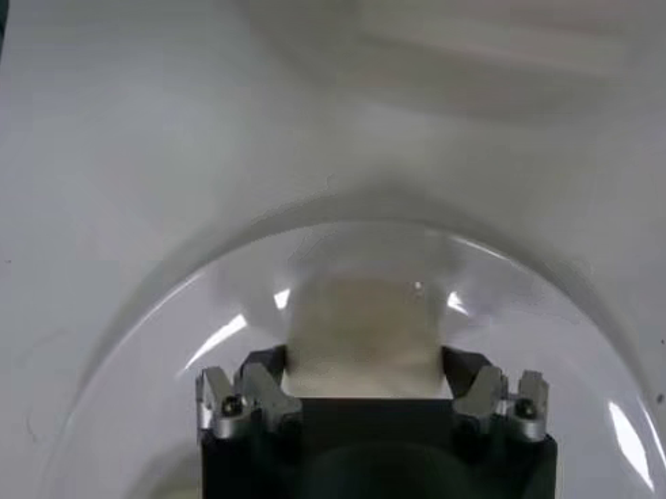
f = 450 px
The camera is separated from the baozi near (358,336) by 232mm.
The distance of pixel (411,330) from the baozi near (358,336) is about 28mm.
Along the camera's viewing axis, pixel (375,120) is 263mm out.
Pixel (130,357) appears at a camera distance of 226mm.
